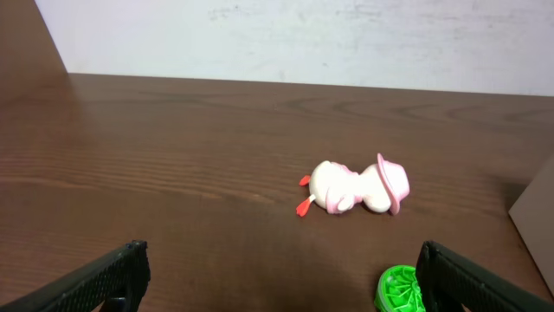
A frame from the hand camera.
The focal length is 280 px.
Prompt: how far do the fingers have to go forward to get to the pink duck toy located at (341, 187)
(Unit: centimetres)
Response: 18.3

Prompt: Does the pink duck toy located at (341, 187) sit on the left-hand side of the gripper in this picture?
Response: no

Prompt: How far does the TCP still need to travel forward to reach the level of the green round toy located at (399, 293)? (Unit: centimetres)
Response: 7.9

Prompt: to point at the green round toy located at (399, 293) how must the gripper move in left right and up down
(Unit: centimetres) Count left and up as positive.
Response: (-9.5, -12.1)

